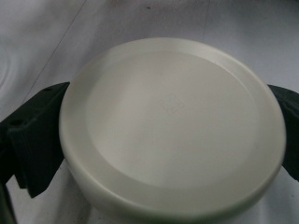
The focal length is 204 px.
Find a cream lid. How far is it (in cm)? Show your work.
Location: (171, 126)
Endpoints: (60, 130), (285, 130)
Size in the image = 285 - 60 = 225 px
Physical size ~ 7.9 cm
Distance from the camera = focal length * physical size / size in the image = 204 * 7.9 / 225 = 7.2 cm
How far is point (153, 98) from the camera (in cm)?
7.9
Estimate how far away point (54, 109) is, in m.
0.077
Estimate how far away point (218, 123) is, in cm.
7.3
